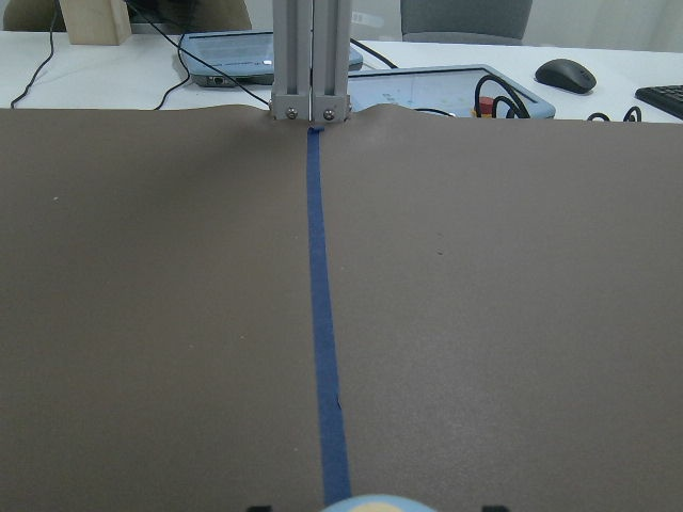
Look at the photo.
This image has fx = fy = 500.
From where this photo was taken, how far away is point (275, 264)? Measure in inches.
11.2
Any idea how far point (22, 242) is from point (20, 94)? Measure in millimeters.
588
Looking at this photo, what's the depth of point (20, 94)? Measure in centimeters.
73.9
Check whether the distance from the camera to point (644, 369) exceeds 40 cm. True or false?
false
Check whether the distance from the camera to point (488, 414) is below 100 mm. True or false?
false
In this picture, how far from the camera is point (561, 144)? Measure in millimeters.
433
